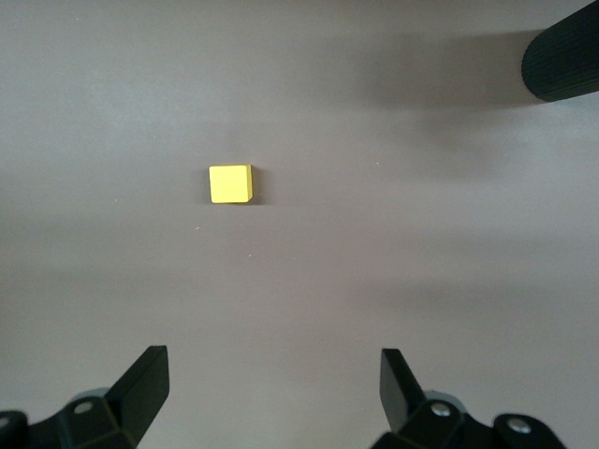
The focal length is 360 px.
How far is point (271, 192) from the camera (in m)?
0.532
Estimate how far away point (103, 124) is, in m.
0.524
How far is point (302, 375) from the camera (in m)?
0.586
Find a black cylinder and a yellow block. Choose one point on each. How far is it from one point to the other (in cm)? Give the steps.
Black cylinder: pixel (560, 61), depth: about 39.9 cm
Yellow block: pixel (229, 180), depth: about 48.1 cm
Offset in the image plane: about 40.2 cm
Depth offset = 48.1 - 39.9 = 8.2 cm
Total distance = sqrt(offset in the image plane^2 + depth offset^2) = sqrt(40.2^2 + 8.2^2) = 41.0 cm
